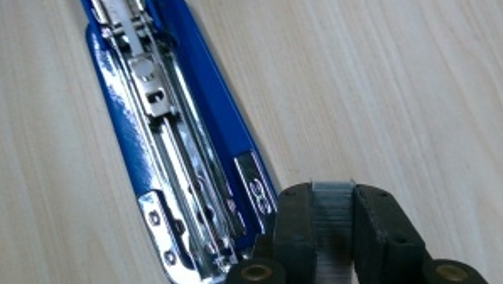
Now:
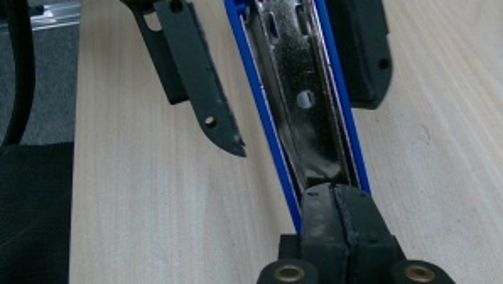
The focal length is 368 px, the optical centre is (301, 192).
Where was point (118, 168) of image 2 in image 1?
out of view
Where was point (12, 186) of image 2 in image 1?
out of view
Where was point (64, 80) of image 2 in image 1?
out of view
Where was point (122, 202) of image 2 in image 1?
out of view
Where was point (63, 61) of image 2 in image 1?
out of view
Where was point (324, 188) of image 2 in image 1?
moved
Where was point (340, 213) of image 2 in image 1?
on the gripper
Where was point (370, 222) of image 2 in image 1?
on the gripper
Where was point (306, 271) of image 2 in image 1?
on the gripper
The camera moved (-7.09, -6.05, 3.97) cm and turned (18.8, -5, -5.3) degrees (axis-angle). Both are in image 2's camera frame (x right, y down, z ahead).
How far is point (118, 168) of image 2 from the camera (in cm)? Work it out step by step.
Same point in image 1: out of view, so can't triangulate
Estimated depth ≈ 18.6 cm
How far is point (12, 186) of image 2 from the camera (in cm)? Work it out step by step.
Same point in image 1: out of view, so can't triangulate
Estimated depth ≈ 20.6 cm
